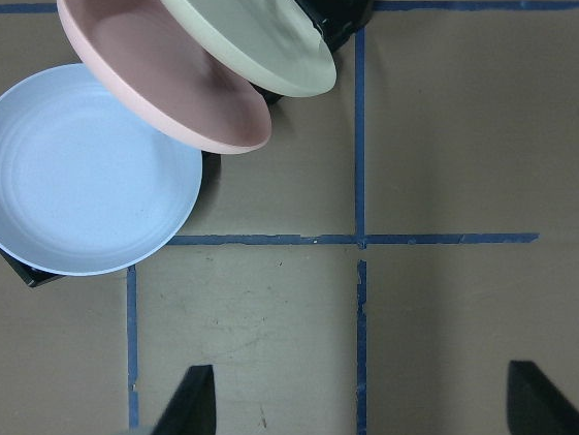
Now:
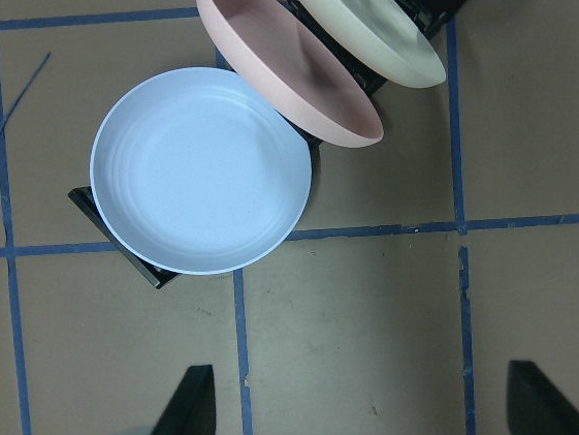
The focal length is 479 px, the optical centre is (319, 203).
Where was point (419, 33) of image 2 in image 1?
[322, 42]
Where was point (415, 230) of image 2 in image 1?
[314, 242]
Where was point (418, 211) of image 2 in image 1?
[318, 222]
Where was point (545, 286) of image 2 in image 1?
[443, 305]
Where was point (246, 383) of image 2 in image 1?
[134, 388]
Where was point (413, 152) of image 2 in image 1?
[315, 162]
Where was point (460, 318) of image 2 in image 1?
[356, 333]
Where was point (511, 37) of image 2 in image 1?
[420, 51]
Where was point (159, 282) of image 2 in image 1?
[33, 281]
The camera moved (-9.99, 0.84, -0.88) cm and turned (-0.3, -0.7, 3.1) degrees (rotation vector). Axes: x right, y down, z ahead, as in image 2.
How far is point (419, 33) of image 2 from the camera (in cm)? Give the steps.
In image 1: (322, 42)
Lens distortion: small
Corrected for the turn = (322, 42) rotated by (0.3, 0.7, -3.1) degrees = (319, 39)
Parallax in x = 319 - 419 = -100 px
Pixels from centre = 319 - 319 = 0 px
Depth = (focal length * move right - pixels from centre * move ahead) / parallax = (479 * (-9.99) - 0 * (-0.88)) / (-100) = (-4785.21 - 0) / (-100) = -4785.21 / (-100) = 47.9 cm
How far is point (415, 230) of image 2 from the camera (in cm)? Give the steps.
In image 1: (314, 242)
Lens distortion: small
Corrected for the turn = (314, 242) rotated by (0.3, 0.7, -3.1) degrees = (322, 240)
Parallax in x = 322 - 415 = -93 px
Pixels from centre = 322 - 319 = 3 px
Depth = (focal length * move right - pixels from centre * move ahead) / parallax = (479 * (-9.99) - 3 * (-0.88)) / (-93) = (-4785.21 - (-2.64)) / (-93) = -4782.57 / (-93) = 51.4 cm
